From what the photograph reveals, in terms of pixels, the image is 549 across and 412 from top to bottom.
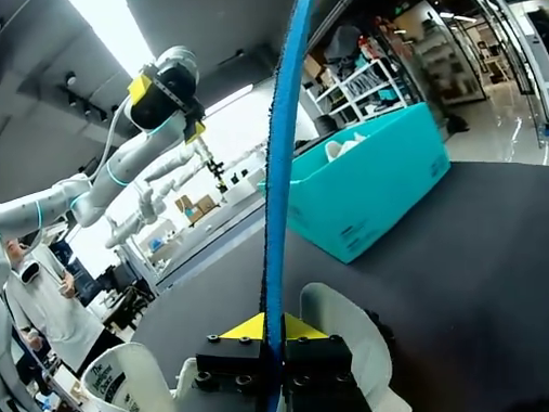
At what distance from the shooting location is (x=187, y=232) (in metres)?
4.124

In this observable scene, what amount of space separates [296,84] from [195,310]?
1.777 feet

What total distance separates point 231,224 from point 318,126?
11.975ft

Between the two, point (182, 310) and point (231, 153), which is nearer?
point (182, 310)

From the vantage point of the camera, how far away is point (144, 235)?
3936 millimetres

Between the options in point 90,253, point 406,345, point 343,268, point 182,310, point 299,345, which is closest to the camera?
point 299,345

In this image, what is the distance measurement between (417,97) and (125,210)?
4749 mm

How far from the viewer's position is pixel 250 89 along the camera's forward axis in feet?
14.459

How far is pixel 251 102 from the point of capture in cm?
440.3

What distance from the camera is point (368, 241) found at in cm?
31.2

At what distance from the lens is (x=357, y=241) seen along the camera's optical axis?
1.007 ft

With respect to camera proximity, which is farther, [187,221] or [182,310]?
[187,221]

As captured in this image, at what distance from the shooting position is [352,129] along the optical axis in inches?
22.09

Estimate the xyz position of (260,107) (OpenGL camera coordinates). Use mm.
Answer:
(-290, 2046, -4430)

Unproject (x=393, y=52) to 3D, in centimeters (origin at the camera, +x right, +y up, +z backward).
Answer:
(150.0, 203.2, -214.8)

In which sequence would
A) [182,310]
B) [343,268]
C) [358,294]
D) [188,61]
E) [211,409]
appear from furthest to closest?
[182,310], [188,61], [343,268], [358,294], [211,409]

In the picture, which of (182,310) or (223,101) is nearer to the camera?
(182,310)

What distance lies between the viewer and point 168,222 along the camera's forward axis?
4.105m

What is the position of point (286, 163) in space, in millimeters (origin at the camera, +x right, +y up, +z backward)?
(4, 14, -73)

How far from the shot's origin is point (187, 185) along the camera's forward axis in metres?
4.170

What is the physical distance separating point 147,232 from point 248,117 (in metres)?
3.032

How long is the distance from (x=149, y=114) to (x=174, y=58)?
0.125 m

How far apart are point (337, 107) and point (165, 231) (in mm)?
4161
